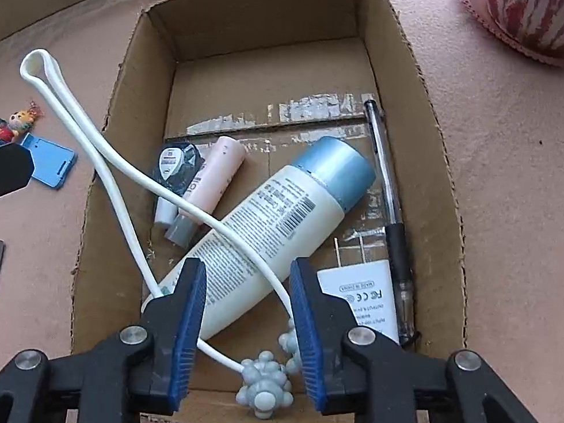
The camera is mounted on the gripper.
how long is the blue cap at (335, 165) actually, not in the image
about 38 mm
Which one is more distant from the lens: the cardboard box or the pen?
the cardboard box
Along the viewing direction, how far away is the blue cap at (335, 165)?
about 182 mm
